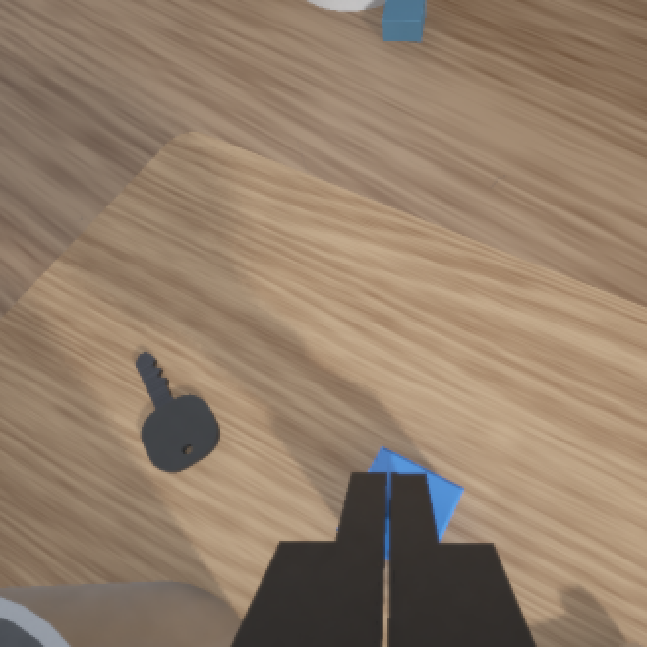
the block near (404, 16) distance to camera - 28.3 cm
the key near (174, 423) depth from viewpoint - 20.0 cm
the spot at (512, 386) depth value - 18.2 cm
range to the spot at (478, 317) - 19.9 cm
